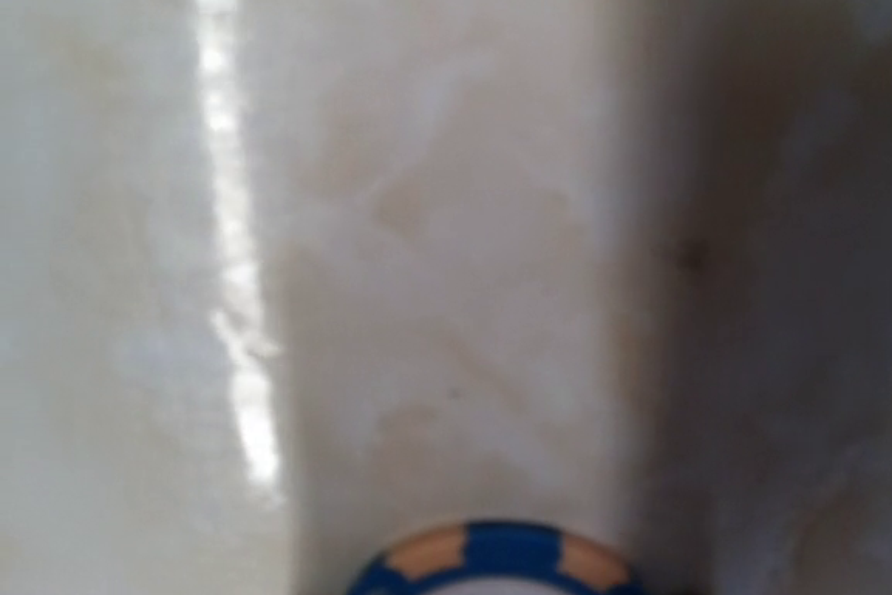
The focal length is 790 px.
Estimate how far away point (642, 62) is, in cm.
7.0
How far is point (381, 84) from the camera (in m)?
0.071
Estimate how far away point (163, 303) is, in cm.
7.8
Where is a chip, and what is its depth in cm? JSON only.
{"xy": [495, 569], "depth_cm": 8.6}
